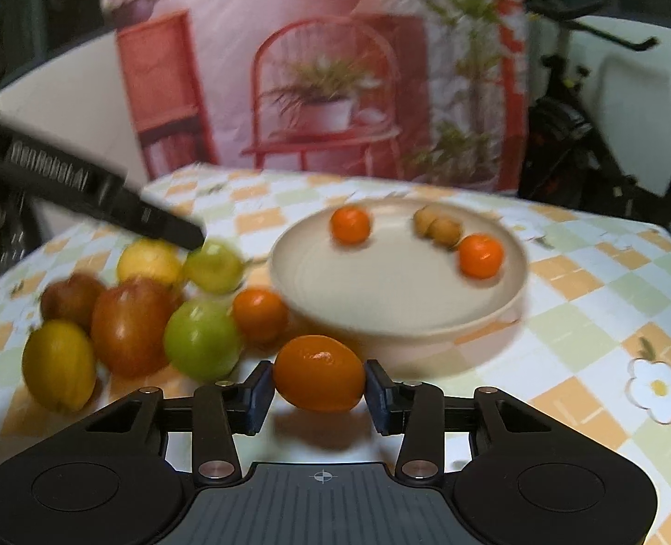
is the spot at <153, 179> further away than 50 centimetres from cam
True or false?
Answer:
True
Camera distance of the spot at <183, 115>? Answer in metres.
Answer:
0.776 metres
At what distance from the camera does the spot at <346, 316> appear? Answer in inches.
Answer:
9.0 inches
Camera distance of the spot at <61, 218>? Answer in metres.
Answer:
1.052 metres
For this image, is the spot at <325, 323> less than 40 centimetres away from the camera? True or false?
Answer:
True
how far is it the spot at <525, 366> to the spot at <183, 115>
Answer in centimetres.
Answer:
91.2 centimetres
